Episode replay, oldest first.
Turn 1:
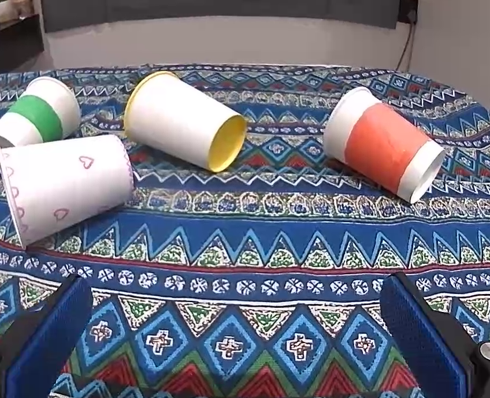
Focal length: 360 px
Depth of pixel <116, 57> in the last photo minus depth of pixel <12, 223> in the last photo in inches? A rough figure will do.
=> 31 in.
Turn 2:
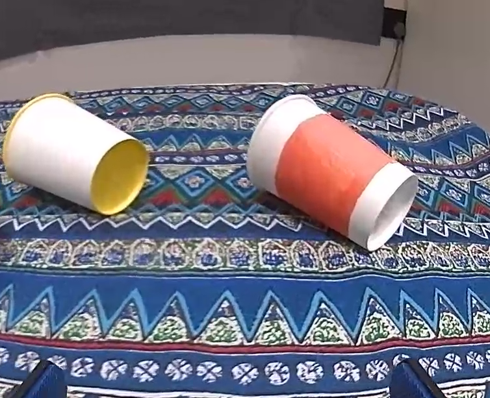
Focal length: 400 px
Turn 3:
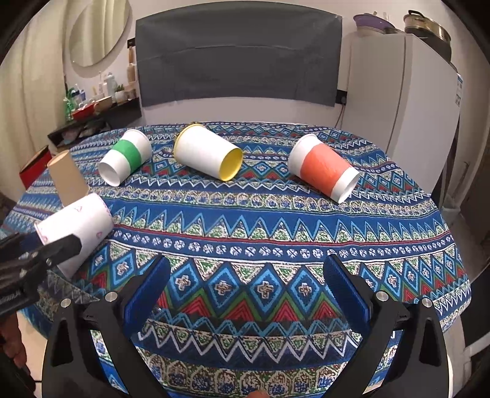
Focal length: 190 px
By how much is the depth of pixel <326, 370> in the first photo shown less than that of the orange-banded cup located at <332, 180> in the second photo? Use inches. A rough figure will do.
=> 2 in.
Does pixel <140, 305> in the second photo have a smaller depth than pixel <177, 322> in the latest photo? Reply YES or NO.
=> NO.
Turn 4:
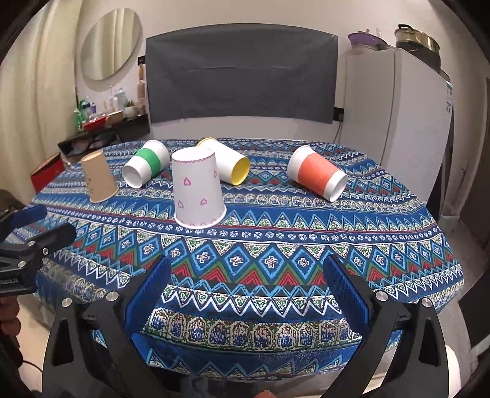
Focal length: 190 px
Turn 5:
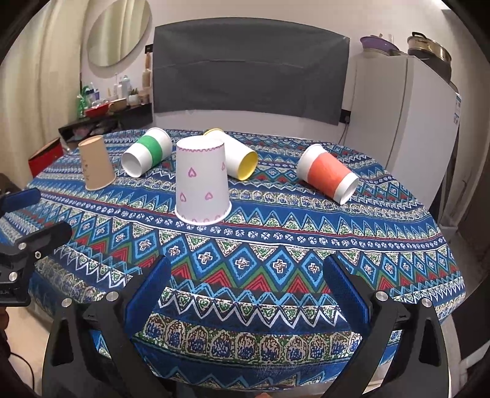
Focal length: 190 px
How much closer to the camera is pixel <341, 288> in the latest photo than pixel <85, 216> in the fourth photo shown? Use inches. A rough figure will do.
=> 6 in.
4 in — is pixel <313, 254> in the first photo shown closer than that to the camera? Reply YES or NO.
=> NO.
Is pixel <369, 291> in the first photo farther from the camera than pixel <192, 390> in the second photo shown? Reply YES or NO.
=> YES.
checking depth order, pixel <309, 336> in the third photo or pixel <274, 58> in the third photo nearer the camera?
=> Pixel <309, 336> in the third photo.
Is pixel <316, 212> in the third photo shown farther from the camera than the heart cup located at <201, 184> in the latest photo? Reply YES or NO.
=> YES.
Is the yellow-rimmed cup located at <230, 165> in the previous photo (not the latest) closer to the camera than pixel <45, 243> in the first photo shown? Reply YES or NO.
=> NO.
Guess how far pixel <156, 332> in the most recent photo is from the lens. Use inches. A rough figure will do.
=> 4 in.
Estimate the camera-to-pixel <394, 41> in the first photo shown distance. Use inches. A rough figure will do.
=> 40 in.
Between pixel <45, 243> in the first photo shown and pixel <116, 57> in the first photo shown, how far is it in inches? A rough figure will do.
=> 38 in.
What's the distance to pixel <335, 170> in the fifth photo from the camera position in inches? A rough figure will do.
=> 10 in.
